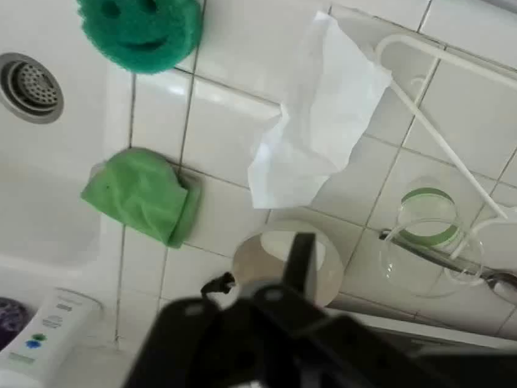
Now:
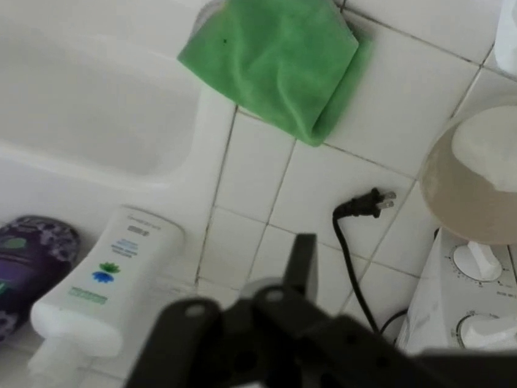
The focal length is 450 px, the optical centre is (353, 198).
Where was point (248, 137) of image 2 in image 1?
[136, 241]
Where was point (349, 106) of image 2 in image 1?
[198, 221]
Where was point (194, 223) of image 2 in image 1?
[108, 298]
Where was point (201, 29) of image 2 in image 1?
[93, 180]
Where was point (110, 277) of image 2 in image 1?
[39, 344]
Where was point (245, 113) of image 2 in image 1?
[130, 227]
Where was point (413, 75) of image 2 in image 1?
[233, 203]
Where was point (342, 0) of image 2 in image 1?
[178, 162]
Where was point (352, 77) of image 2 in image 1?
[191, 207]
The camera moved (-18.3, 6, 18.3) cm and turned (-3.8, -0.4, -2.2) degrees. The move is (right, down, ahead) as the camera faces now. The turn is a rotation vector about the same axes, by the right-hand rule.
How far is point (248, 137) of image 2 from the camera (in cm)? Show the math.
Match in image 1: (136, 241)
Lens distortion: small
With the camera's turn undone = (136, 241) rotated by (3.8, 0.4, 2.2) degrees = (140, 203)
Parallax in x = 140 - 248 = -108 px
Pixels from centre = 140 - 353 = -213 px
Depth = (focal length * move right - pixels from centre * move ahead) / parallax = (450 * (-18.3) - (-213) * 18.3) / (-108) = (-8235 - (-3897.9)) / (-108) = -4337.1 / (-108) = 40.2 cm
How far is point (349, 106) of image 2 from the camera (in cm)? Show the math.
Match in image 1: (198, 221)
Lens distortion: small
With the camera's turn undone = (198, 221) rotated by (3.8, 0.4, 2.2) degrees = (201, 185)
Parallax in x = 201 - 349 = -148 px
Pixels from centre = 201 - 353 = -152 px
Depth = (focal length * move right - pixels from centre * move ahead) / parallax = (450 * (-18.3) - (-152) * 18.3) / (-148) = (-8235 - (-2781.6)) / (-148) = -5453.4 / (-148) = 36.8 cm
